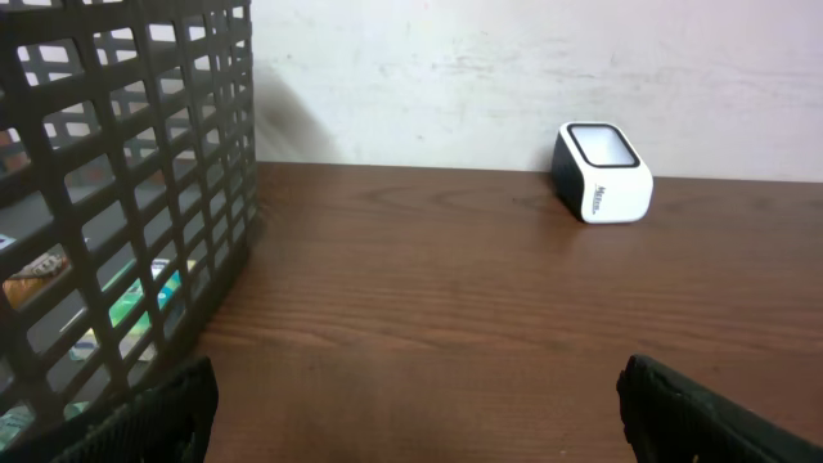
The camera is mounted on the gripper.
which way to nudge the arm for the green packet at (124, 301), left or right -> left
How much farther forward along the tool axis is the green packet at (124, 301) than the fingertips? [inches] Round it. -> around 4 in
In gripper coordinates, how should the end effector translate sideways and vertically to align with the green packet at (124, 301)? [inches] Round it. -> left 6 in; down 2 in
